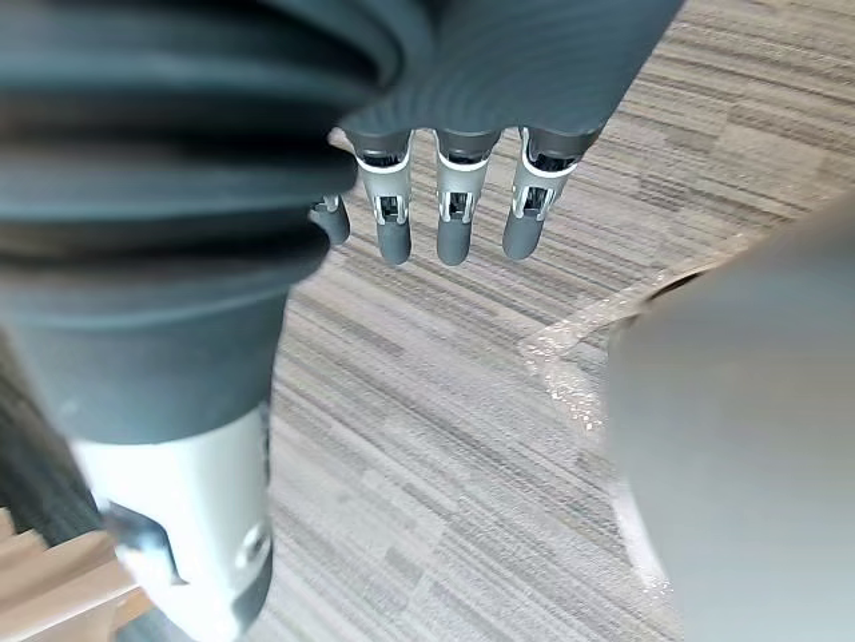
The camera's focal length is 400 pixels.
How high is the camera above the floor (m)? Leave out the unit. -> 0.586
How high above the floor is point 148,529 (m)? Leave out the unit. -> 0.541
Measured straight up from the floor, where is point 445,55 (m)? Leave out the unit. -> 0.529
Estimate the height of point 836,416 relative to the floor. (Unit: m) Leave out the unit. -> 0.483
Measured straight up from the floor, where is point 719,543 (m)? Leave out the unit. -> 0.480
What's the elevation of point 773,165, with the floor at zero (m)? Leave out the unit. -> 0.000
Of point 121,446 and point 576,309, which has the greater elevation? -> point 121,446
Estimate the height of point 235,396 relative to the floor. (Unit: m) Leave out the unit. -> 0.538
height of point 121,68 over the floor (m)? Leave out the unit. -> 0.564
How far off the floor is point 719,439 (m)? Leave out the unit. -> 0.476
